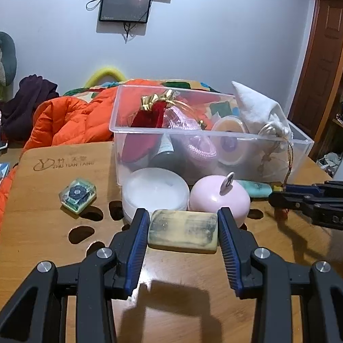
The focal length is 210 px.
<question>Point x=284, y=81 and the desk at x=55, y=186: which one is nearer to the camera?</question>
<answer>the desk at x=55, y=186</answer>
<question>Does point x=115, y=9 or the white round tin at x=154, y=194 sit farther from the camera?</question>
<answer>point x=115, y=9</answer>
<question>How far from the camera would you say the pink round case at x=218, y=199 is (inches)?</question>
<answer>7.1 inches</answer>
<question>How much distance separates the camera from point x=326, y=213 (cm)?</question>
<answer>13.8 centimetres</answer>
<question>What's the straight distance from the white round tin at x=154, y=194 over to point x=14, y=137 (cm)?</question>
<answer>91.2 centimetres</answer>
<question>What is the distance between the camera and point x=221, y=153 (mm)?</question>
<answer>223 millimetres</answer>
